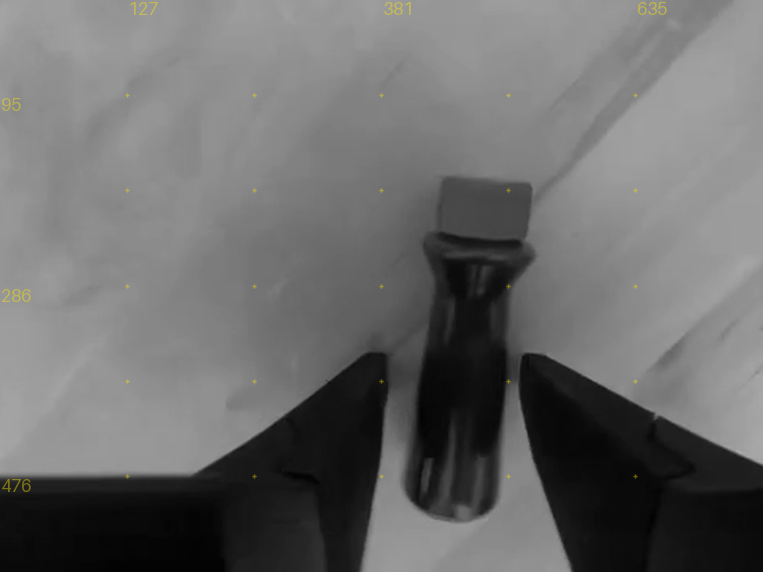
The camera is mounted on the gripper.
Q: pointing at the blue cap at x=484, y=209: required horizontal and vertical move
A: right by 0.2 centimeters; up by 4.0 centimeters
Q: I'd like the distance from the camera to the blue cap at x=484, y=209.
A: 8.0 centimeters
